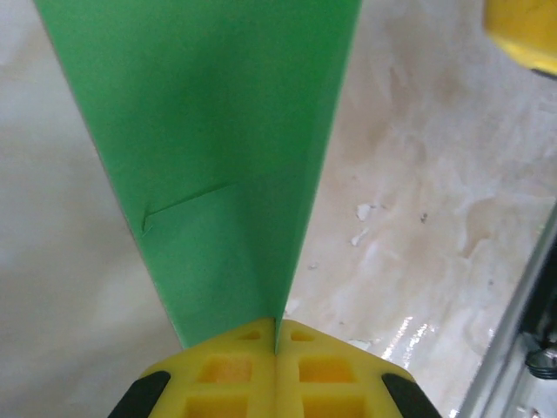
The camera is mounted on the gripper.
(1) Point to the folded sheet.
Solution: <218, 131>
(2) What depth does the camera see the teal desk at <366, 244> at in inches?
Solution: Can't see any teal desk.
